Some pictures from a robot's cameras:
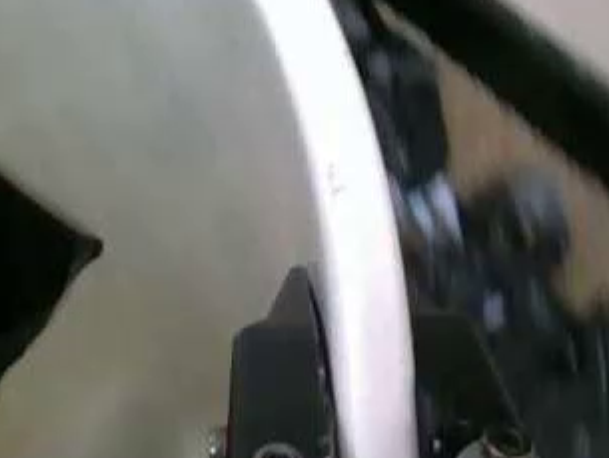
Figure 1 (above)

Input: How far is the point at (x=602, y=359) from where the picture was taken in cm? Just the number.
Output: 36.9
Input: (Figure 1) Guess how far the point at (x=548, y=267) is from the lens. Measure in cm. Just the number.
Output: 38.9
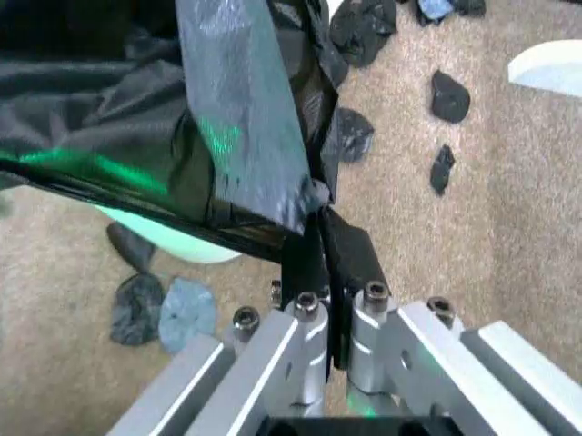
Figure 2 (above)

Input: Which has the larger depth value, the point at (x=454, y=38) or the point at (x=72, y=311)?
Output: point at (x=454, y=38)
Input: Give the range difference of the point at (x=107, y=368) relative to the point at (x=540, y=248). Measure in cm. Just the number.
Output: -5.0
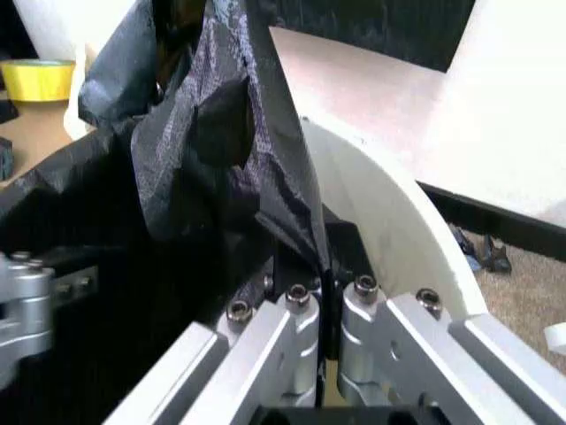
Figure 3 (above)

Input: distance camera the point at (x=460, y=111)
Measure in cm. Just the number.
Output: 42.2
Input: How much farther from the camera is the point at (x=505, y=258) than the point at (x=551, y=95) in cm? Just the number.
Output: 10.9
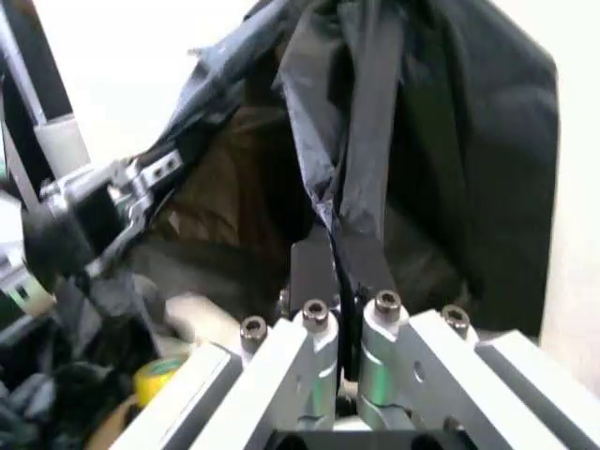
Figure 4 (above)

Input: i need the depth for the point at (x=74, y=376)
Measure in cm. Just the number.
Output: 58.8
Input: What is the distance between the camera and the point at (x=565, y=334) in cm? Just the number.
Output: 43.0
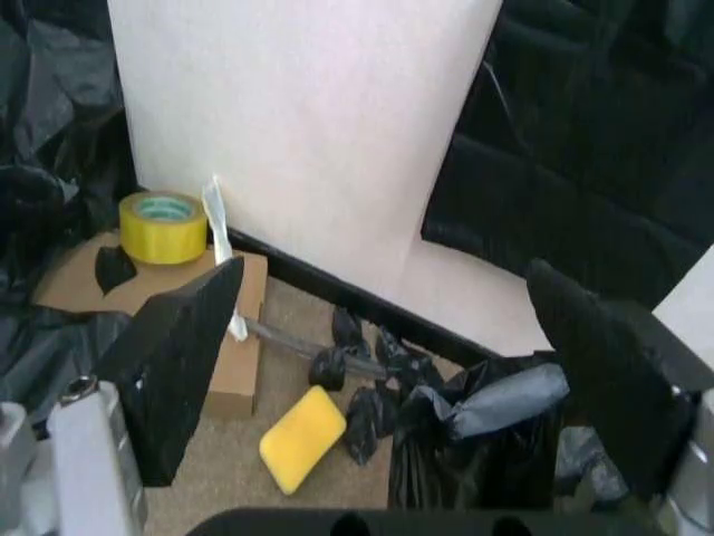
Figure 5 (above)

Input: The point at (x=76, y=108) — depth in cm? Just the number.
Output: 47.1
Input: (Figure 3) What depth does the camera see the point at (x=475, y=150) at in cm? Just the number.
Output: 44.7
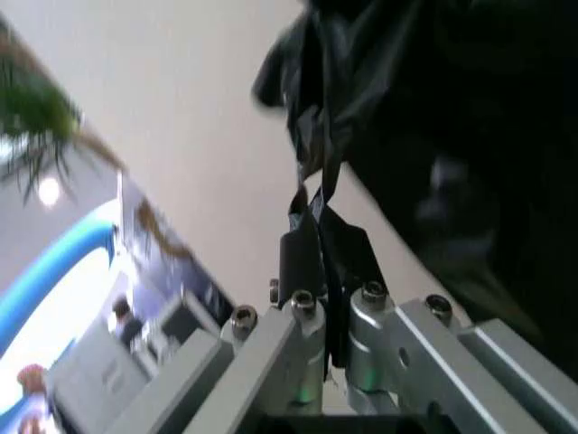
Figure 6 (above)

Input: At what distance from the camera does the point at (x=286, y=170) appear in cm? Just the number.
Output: 41.4
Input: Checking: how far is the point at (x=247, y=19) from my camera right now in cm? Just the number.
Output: 33.0
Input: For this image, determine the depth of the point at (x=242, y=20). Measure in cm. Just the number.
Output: 33.5
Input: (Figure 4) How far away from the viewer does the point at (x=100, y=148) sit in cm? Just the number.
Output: 59.5
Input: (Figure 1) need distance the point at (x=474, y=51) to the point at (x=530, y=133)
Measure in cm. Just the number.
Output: 5.2
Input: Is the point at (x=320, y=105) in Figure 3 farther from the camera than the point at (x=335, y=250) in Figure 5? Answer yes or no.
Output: No
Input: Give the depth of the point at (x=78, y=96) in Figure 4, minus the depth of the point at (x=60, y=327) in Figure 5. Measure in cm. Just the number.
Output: 14.3
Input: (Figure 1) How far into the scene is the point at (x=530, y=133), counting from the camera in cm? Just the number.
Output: 41.7
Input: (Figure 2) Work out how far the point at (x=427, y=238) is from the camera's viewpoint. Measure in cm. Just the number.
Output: 37.6
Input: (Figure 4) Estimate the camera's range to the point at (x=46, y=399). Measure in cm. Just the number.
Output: 54.6
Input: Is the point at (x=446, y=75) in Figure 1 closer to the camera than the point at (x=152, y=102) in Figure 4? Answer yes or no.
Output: Yes
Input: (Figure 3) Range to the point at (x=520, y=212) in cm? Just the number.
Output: 47.8
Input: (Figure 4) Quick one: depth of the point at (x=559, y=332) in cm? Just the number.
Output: 43.1
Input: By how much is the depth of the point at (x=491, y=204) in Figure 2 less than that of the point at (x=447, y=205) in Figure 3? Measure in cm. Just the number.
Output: 11.4
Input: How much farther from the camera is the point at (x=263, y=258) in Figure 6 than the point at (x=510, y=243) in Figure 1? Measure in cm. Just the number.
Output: 14.3
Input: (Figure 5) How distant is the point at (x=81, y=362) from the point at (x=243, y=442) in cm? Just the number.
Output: 21.2
